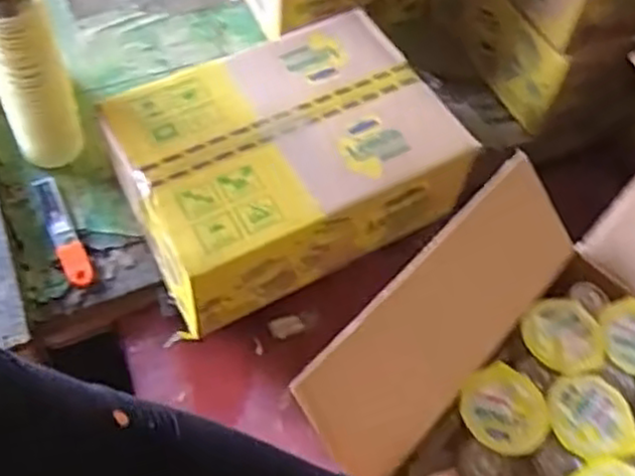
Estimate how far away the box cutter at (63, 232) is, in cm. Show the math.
Opposite edges: (38, 178), (86, 287)
Real size across the view ≈ 13.6 cm
Size in the image = sqrt((86 - 38)^2 + (287 - 178)^2) = 119 px
Focal length ≈ 720 px
Depth = focal length * real size / size in the image = 720 * 13.6 / 119 = 82.3 cm
